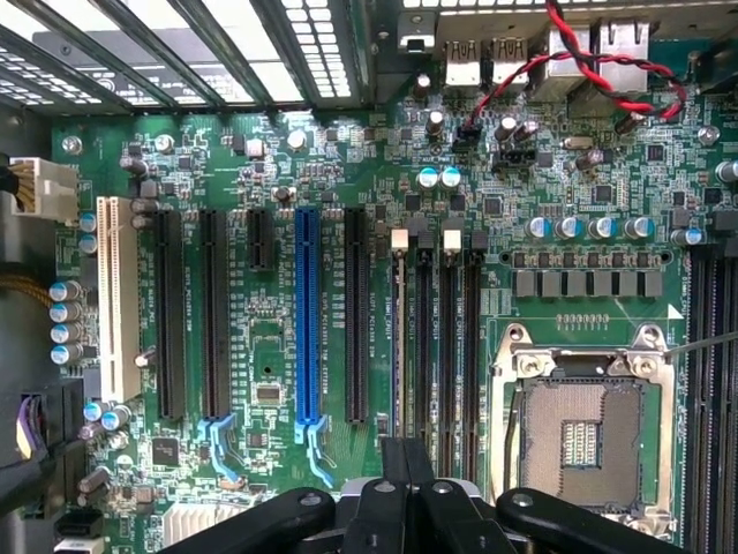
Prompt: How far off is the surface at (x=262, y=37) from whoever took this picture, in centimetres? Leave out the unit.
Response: 13

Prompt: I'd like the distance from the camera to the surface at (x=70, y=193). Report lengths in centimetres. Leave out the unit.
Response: 19

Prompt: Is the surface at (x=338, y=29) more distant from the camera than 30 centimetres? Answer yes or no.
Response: No

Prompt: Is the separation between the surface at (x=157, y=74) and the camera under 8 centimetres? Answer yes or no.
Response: No

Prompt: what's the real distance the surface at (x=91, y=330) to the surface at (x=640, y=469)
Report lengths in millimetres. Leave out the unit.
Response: 247

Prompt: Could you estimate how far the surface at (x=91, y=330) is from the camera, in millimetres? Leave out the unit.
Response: 201

